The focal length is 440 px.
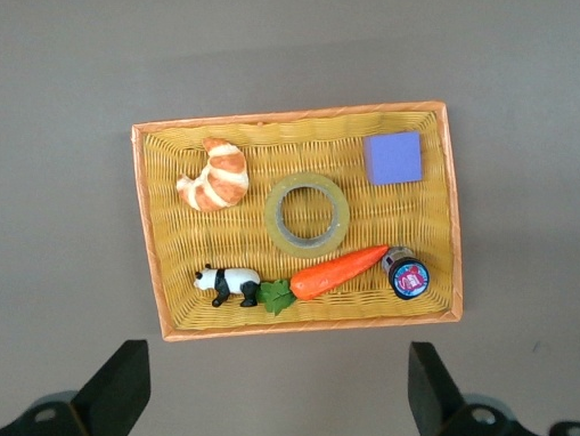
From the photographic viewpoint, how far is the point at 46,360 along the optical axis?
669 mm

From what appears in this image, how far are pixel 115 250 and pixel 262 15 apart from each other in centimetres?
38.8

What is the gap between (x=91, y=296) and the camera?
0.653 m

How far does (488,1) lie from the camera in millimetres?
571

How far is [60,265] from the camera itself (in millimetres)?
649

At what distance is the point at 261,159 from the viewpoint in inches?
24.08

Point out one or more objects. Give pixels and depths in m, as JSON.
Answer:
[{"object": "orange-yellow basket", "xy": [423, 224], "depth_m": 0.598}]

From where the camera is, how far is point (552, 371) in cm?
63.8

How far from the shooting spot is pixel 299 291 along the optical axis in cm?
59.8

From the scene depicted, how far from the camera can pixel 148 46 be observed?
60.0 cm

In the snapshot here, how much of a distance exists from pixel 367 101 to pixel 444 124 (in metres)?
0.116

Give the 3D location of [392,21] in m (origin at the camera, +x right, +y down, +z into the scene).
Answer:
(0.139, -0.266, 0.580)

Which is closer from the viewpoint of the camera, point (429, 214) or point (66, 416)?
point (66, 416)

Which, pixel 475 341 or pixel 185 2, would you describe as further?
pixel 475 341

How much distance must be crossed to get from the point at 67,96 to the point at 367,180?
0.432 metres

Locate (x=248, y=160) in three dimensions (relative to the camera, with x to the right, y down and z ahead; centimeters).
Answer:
(-5.6, -8.0, 61.2)

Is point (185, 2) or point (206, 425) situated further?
point (206, 425)

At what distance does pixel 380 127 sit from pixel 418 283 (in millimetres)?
207
